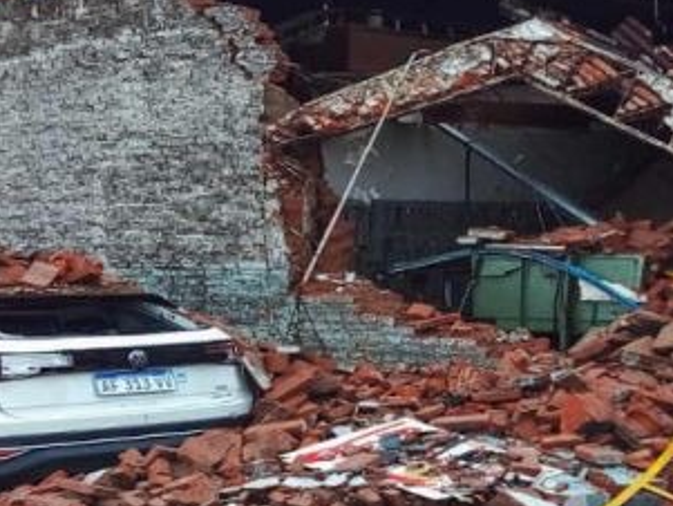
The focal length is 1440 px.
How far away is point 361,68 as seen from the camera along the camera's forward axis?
13146 millimetres

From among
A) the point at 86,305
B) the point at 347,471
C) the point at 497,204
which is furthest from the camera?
the point at 497,204

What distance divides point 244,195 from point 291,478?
4.43m

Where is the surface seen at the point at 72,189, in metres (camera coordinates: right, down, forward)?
(-2.19, -0.53, 12.35)

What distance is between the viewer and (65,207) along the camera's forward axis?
40.8 ft

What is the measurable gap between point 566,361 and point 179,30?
430 centimetres

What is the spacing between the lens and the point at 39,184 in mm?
12637

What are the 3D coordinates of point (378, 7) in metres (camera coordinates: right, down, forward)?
(0.41, -2.31, 13.72)

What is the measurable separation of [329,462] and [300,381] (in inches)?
83.6

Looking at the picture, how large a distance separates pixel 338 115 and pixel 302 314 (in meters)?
1.49

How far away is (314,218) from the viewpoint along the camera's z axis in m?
10.9

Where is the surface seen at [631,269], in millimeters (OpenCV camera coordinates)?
(2000, 113, 9642)

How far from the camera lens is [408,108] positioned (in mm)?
10549

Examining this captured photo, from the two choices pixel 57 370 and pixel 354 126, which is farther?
pixel 354 126

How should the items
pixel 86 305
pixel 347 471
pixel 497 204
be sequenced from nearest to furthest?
pixel 347 471 → pixel 86 305 → pixel 497 204

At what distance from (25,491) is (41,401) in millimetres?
549

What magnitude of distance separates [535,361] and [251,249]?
2.82 meters

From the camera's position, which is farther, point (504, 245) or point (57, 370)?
point (504, 245)

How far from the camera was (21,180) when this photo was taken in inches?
504

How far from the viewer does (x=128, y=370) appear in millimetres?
8063

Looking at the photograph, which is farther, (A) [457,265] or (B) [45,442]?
(A) [457,265]

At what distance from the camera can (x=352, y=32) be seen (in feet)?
43.4

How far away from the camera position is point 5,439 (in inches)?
299
